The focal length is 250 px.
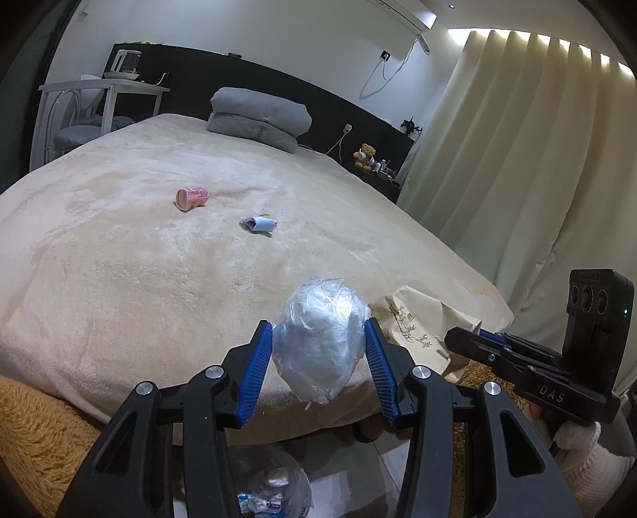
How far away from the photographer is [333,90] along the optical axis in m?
1.764

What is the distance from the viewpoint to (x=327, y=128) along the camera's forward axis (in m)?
1.921

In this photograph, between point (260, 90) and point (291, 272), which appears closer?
point (291, 272)

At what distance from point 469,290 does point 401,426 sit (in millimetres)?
684

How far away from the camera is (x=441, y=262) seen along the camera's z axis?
0.694 m

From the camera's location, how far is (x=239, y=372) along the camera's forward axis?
7.9cm

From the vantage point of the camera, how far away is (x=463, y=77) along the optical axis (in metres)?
1.500

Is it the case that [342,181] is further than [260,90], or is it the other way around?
[260,90]

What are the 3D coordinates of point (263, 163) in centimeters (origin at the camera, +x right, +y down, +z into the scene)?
(-21.3, -38.9, 86.1)

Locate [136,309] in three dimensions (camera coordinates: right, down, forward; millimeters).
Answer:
(-179, 43, 188)

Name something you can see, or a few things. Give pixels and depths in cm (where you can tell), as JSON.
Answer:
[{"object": "crumpled clear plastic wad", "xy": [319, 342]}, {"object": "bed", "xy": [159, 279], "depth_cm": 22.4}]

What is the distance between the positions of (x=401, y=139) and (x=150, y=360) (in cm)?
268.2

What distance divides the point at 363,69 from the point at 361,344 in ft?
8.060

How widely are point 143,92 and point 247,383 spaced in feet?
5.524

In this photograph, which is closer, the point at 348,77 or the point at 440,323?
the point at 440,323

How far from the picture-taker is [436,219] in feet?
6.063

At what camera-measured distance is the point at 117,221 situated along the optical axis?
0.761 ft

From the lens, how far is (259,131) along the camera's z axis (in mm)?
1365
